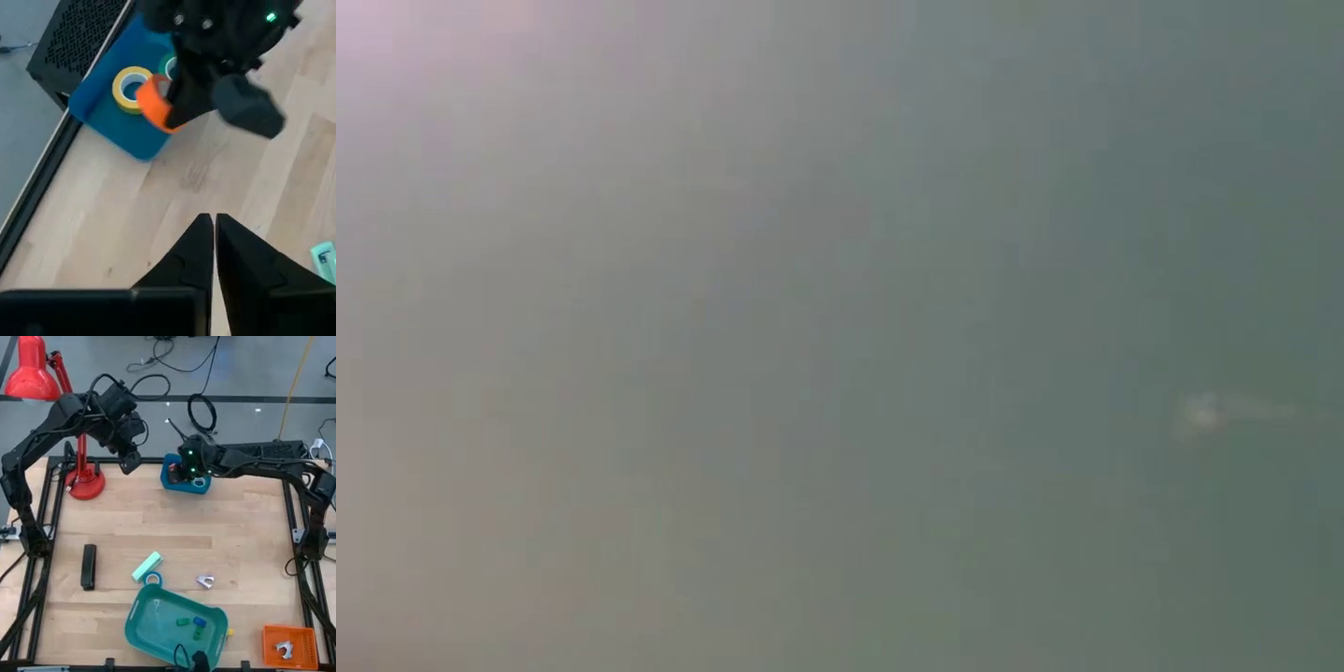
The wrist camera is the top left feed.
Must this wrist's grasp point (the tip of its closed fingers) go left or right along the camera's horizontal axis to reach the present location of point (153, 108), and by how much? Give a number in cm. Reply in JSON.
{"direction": "left", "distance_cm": 3.0}

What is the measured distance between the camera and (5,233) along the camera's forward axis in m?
0.390

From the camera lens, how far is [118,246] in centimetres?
40.7

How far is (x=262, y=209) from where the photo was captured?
42.1cm

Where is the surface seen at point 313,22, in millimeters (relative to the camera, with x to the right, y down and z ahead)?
(235, -235, 476)

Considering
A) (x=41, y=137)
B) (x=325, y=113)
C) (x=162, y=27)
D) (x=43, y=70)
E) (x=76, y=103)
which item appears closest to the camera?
(x=162, y=27)

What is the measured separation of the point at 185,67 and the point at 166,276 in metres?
0.216

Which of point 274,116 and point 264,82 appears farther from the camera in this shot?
point 264,82

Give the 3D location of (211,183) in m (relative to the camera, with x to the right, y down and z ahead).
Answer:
(0.062, 0.022, 0.425)

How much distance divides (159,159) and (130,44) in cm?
16.7

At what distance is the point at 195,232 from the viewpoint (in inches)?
3.49

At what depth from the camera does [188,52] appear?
0.245 meters

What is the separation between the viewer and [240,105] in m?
0.198

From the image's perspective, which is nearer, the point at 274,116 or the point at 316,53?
the point at 274,116

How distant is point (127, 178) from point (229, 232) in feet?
1.128

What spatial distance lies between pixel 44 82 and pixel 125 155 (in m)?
0.462

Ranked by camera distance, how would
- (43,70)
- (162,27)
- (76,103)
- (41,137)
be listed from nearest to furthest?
(162,27) < (76,103) < (43,70) < (41,137)

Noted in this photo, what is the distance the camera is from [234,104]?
19.9 centimetres

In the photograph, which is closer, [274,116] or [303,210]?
[274,116]

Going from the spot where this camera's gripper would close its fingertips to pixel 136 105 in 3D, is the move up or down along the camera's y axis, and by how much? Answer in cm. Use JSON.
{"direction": "up", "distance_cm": 10.6}

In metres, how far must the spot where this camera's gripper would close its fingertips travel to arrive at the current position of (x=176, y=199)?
0.312

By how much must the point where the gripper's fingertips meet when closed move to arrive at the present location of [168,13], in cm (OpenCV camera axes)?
(-1.5, -12.3, 9.3)

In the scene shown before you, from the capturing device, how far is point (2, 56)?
1335 millimetres

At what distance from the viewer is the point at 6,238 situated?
391 millimetres

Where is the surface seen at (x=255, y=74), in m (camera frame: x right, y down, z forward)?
(0.134, -0.142, 0.457)

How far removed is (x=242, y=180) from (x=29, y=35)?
131.3cm

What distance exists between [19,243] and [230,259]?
0.392 meters
